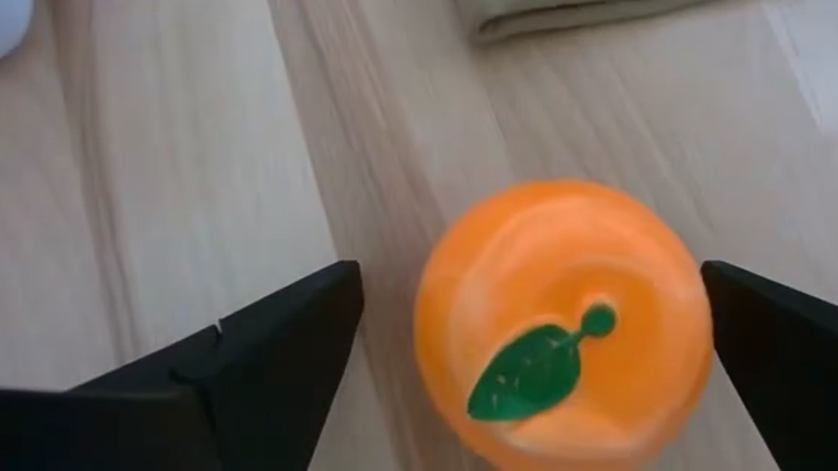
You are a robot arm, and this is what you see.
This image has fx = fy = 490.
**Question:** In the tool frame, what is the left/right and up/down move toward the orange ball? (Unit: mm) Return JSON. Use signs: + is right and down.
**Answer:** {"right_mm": 2, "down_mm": -20}

